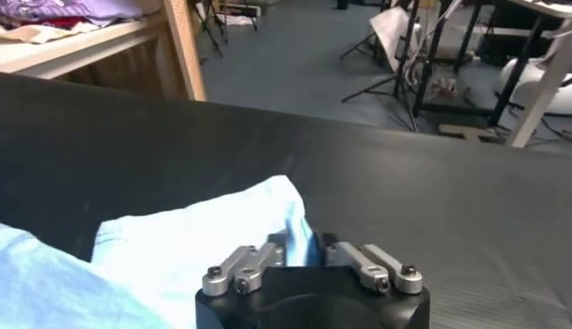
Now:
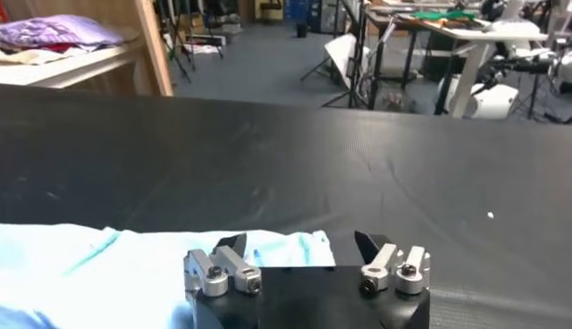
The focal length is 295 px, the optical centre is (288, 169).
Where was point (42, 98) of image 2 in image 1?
[22, 95]
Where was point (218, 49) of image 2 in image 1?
[252, 21]
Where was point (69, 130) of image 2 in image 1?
[36, 153]
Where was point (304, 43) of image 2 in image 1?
[345, 15]
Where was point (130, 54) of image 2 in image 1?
[151, 29]
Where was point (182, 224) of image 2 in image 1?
out of view
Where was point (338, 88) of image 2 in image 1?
[381, 69]
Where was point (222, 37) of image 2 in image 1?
[257, 8]
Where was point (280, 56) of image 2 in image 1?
[318, 30]
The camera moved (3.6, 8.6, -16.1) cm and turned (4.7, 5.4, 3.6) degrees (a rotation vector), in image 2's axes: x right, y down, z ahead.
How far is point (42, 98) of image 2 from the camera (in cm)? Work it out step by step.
Same point in image 1: (22, 95)
Lens distortion: small
Corrected for the turn = (22, 95) rotated by (-4.7, -5.4, -3.6) degrees = (-32, 133)
Parallax in x = -32 − 42 = -74 px
Pixels from centre = -32 − 288 = -320 px
Depth = (focal length × move right − pixels from centre × move ahead) / parallax = (295 × 3.6 − (-320) × (-16.1)) / (-74) = (1062 − 5152) / (-74) = -4090 / (-74) = 55.3 cm
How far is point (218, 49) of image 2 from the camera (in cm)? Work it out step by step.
Same point in image 1: (252, 21)
Lens distortion: small
Corrected for the turn = (252, 21) rotated by (-4.7, -5.4, -3.6) degrees = (217, 51)
Parallax in y = 51 − 49 = 2 px, too small to triangulate
Estimated depth ≈ 421.2 cm
